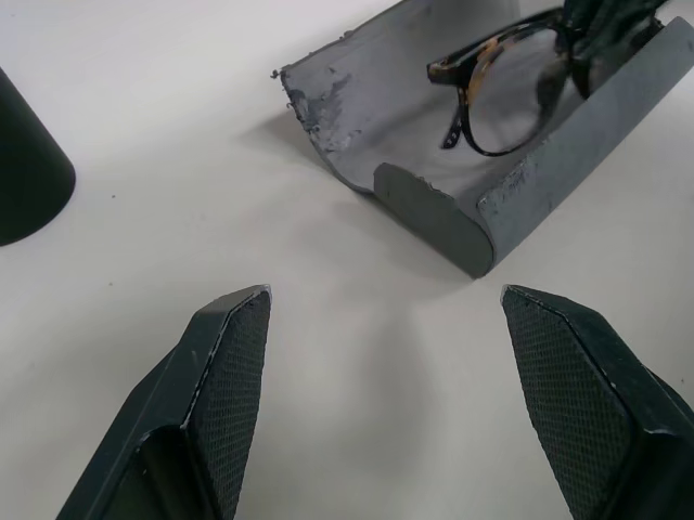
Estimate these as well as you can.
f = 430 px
Find the distance between the case located at 433,218 and the camera. Give it in cm. Digits only.
Answer:
15.5
How far back from the spot at pixel 148,388 is the spot at pixel 54,236 along the optical axis, in cm? Digits only.
Answer:
11.5
How far does the camera sit from the spot at pixel 368,336, in cm? Digits only.
Answer:
14.7
Which is at a greater distance from the camera, the spot at pixel 620,501 or the spot at pixel 330,153?
Answer:
spot at pixel 330,153
Distance of the spot at pixel 658,31 from the lens, in cm? Digits only.
Answer:
17.4
Compute the norm of the vector from the case located at 433,218 to the spot at pixel 620,501. Give it in cm. Digits only.
Answer:
10.7
Guess how far the spot at pixel 305,200 is from the lens. Give it in cm. Digits only.
Answer:
18.4
